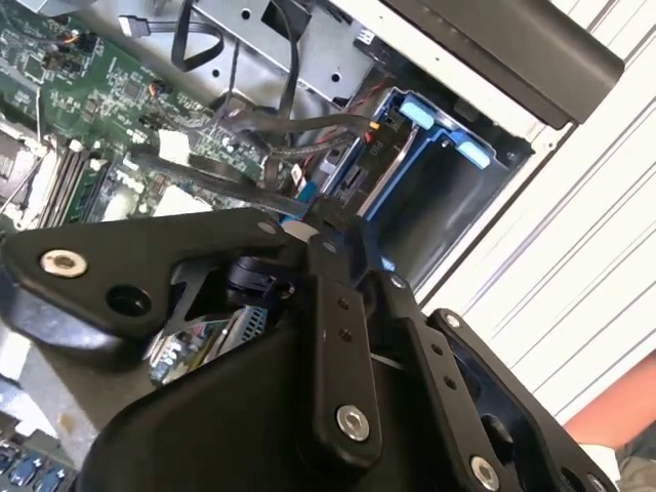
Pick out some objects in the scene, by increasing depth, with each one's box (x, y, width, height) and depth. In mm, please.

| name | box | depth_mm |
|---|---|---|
| black flat cable | [171, 0, 53, 73] | 232 |
| black flat cable | [148, 22, 75, 17] | 305 |
| green circuit board | [0, 0, 261, 180] | 324 |

